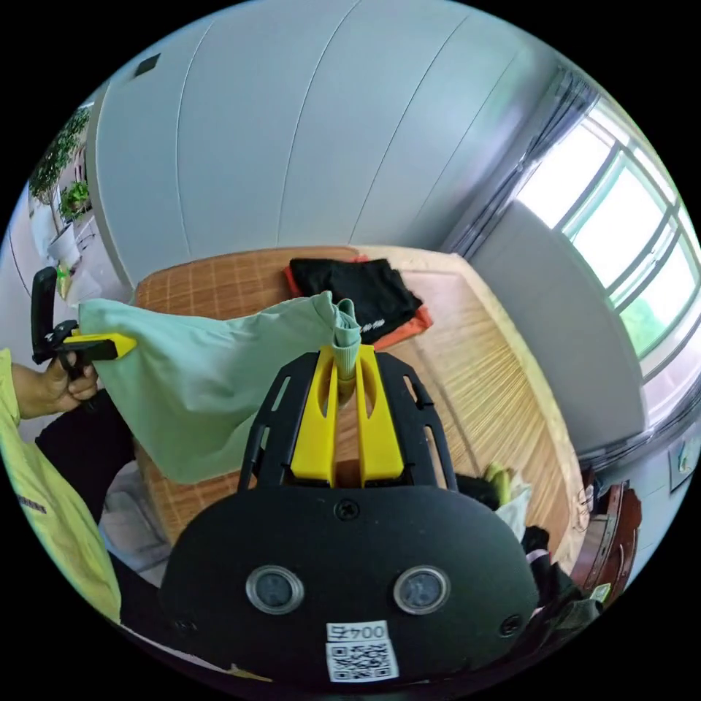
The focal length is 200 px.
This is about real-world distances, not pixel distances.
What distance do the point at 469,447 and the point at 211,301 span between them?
0.85 m

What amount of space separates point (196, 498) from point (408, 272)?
985 millimetres

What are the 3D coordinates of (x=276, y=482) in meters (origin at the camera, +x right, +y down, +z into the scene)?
(-0.025, 0.040, 0.056)

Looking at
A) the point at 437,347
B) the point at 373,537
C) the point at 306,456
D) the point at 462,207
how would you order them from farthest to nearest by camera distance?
the point at 462,207 > the point at 437,347 > the point at 306,456 > the point at 373,537

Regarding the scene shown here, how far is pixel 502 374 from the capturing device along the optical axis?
0.74 metres

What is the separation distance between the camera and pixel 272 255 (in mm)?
599

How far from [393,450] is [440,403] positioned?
1.840ft

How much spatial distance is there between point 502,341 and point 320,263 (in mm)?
908

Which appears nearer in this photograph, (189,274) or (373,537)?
(373,537)

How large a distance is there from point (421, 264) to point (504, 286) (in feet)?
3.96

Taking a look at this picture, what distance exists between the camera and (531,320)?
132.6 centimetres

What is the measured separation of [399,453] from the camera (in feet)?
0.21

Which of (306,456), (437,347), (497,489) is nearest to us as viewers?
(306,456)

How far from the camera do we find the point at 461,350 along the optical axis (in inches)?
27.69

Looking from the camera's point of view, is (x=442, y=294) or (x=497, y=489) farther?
(x=442, y=294)

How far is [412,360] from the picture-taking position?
597 mm

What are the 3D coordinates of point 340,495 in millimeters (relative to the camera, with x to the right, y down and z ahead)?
(-3, 37, 49)

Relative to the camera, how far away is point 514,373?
782 mm

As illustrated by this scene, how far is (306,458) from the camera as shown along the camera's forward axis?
6.4 cm

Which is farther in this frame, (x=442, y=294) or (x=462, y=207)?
(x=462, y=207)

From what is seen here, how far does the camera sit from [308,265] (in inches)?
21.95

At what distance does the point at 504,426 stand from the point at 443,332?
426mm

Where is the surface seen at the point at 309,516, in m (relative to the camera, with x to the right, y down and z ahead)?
(-0.011, 0.041, 0.043)
